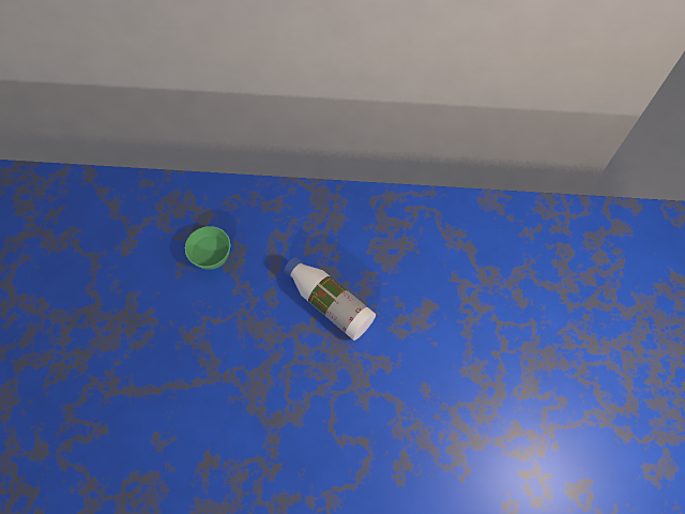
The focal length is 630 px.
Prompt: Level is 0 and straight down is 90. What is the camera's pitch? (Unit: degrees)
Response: 65 degrees

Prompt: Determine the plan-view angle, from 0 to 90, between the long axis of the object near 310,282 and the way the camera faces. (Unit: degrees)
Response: 47 degrees

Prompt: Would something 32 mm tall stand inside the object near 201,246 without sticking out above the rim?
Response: no

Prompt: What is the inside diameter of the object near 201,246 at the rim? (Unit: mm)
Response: 67 mm

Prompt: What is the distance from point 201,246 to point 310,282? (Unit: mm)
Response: 202 mm

